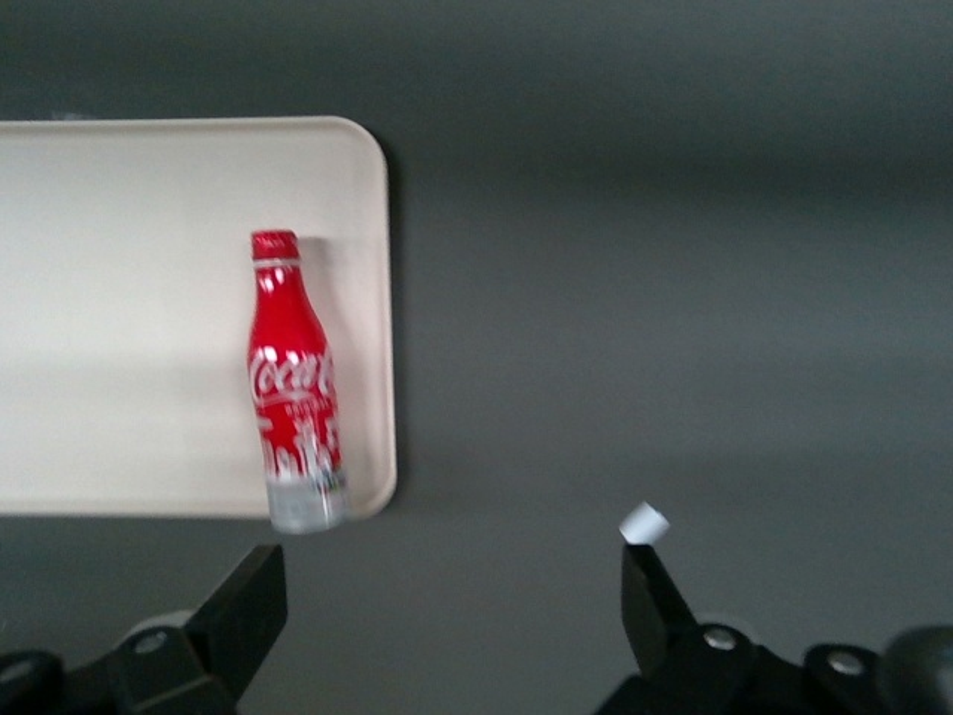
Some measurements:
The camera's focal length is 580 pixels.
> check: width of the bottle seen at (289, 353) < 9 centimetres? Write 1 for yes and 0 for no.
1
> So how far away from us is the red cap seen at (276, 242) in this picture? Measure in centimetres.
Close to 34.8 centimetres.
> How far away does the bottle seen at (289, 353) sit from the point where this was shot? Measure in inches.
It's 13.8 inches away.
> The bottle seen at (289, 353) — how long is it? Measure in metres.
Somewhere around 0.190 metres.
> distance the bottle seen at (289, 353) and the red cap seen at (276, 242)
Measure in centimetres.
Roughly 6.8 centimetres in a straight line.
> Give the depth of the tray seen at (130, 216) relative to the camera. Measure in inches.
That's 15.1 inches.
